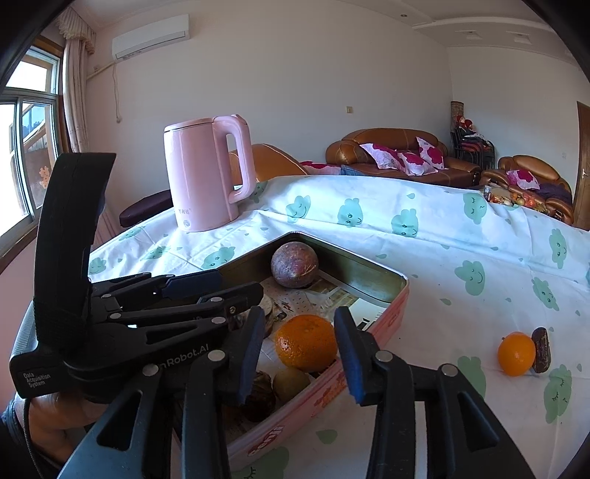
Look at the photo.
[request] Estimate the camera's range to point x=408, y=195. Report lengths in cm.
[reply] Roughly 32.4cm from the viewpoint.
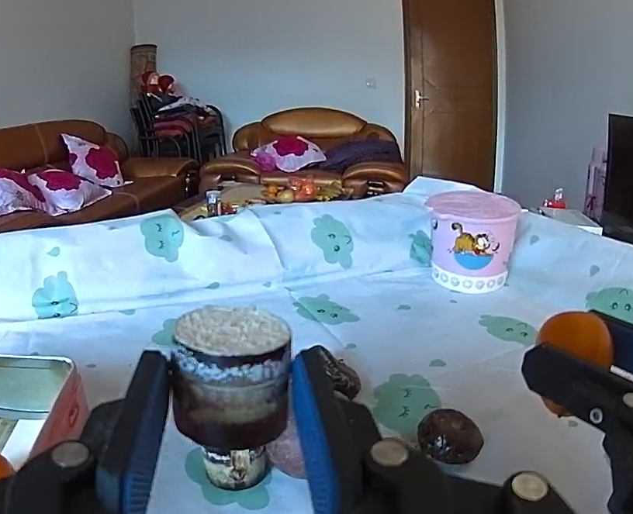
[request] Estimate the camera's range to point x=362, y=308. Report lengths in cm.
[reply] Roughly 42.9cm from the viewpoint.
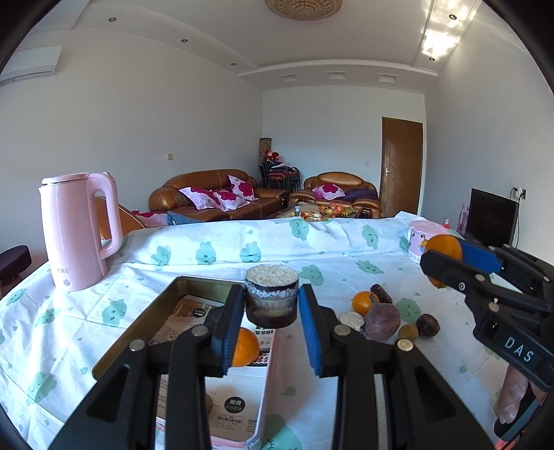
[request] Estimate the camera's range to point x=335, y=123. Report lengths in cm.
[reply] Roughly 370.5cm from the viewpoint.
